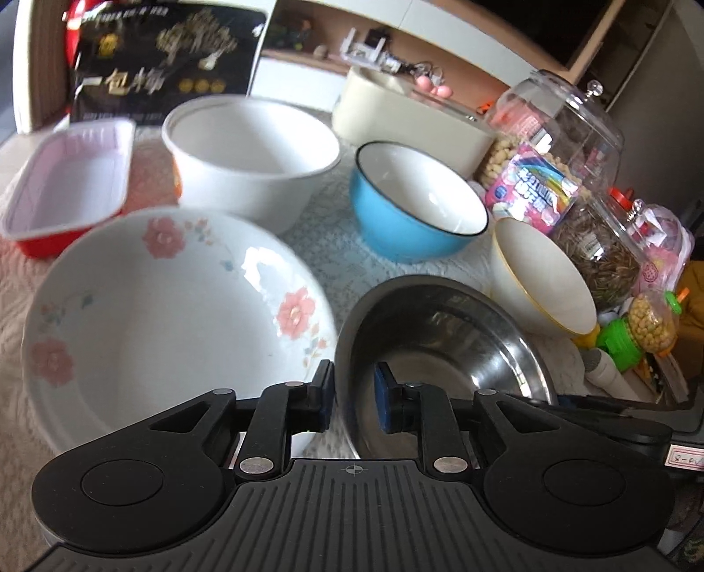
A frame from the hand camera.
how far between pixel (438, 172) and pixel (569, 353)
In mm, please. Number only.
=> 262
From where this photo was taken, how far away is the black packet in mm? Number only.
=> 256
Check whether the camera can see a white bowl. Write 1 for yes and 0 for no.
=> 1
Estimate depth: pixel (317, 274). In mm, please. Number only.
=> 269
